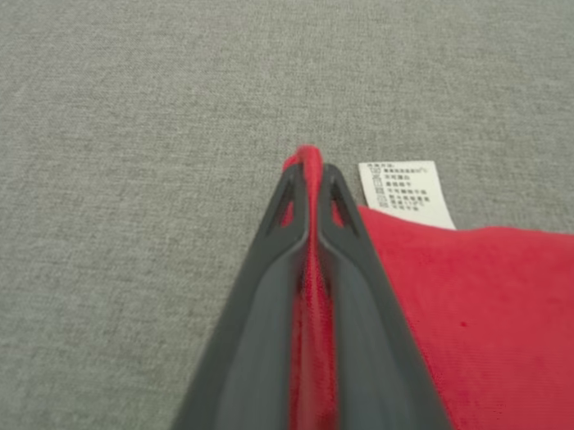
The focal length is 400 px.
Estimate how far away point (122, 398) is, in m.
0.097
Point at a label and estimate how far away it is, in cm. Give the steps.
Pixel: (400, 183)
Opposite edges: (365, 195), (443, 195)
Span in the image = 443 - 365 = 78 px
Actual span ≈ 2.5 cm
Depth = focal length * actual span / span in the image = 400 * 2.5 / 78 = 12.8 cm
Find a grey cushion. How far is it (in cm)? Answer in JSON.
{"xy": [32, 153], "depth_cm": 14.5}
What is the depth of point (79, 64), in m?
0.176
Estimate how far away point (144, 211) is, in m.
0.129
